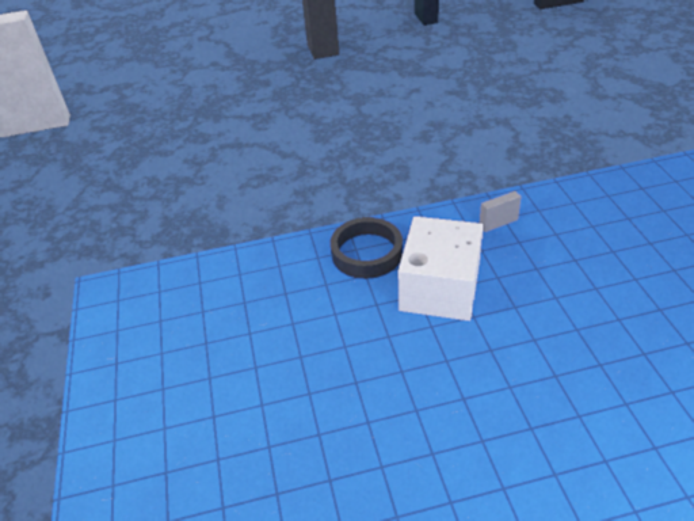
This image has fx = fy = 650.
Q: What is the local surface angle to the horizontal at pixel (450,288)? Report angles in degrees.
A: 90
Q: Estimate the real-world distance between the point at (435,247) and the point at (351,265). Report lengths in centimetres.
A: 11.4
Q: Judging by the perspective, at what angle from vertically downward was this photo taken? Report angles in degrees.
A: 47
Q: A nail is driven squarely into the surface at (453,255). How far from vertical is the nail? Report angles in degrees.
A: 1
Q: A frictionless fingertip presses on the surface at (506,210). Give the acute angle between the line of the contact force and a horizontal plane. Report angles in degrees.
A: 0
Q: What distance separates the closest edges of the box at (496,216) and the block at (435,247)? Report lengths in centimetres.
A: 6.1
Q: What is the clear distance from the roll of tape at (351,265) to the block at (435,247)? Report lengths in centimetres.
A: 1.4
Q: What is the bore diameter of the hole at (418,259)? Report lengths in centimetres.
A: 2.4
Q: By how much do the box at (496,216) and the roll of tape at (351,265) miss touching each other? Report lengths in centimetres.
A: 11.2
